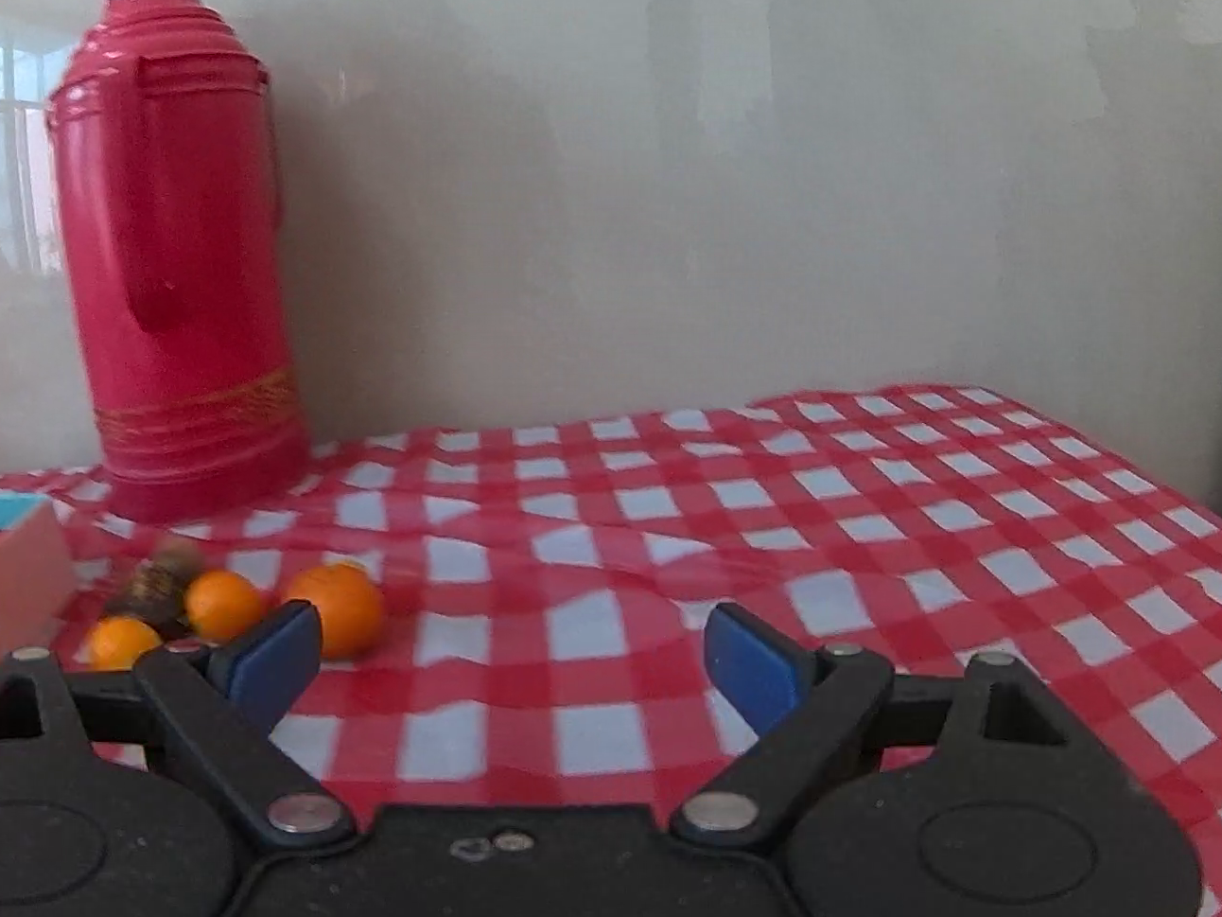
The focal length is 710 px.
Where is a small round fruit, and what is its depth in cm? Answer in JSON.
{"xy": [351, 607], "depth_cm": 26.8}
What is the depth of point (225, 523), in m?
0.397
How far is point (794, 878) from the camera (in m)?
0.046
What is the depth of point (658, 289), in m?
0.521
